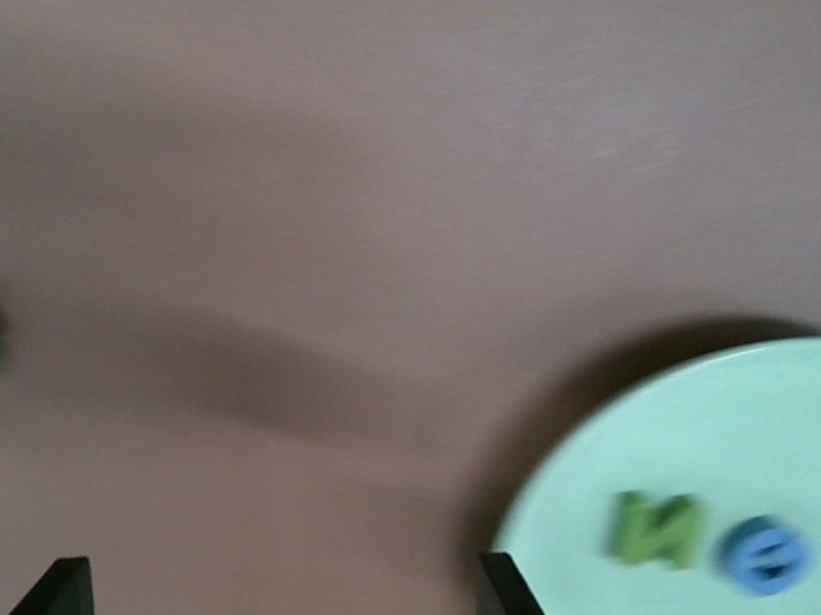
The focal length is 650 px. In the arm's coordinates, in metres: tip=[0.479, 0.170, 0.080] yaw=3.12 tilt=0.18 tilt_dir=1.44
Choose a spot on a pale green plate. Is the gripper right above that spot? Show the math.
Pale green plate: pixel (752, 430)
Where the gripper would land: (300, 421)
Error right in the image ≈ 0.169 m
Error up in the image ≈ -0.003 m
Image right, in the arm's axes = (cos(yaw), sin(yaw)) = (cos(3.12), sin(3.12)) = (-1.000, 0.022)
Image up, in the arm's axes = (-sin(yaw), cos(yaw)) = (-0.022, -1.000)
Move = error right × image right + error up × image up = 0.169 × (-1.000, 0.022) + (-0.003) × (-0.022, -1.000) = (-0.169, 0.007) m
Goal = tip + move = (0.479, 0.170) + (-0.169, 0.007) = (0.310, 0.177) m
Distance to move = √((-0.169)² + 0.007²) = 0.169 m
Lined up (within 0.02 m)? 0.169 ≥ 0.02, so no
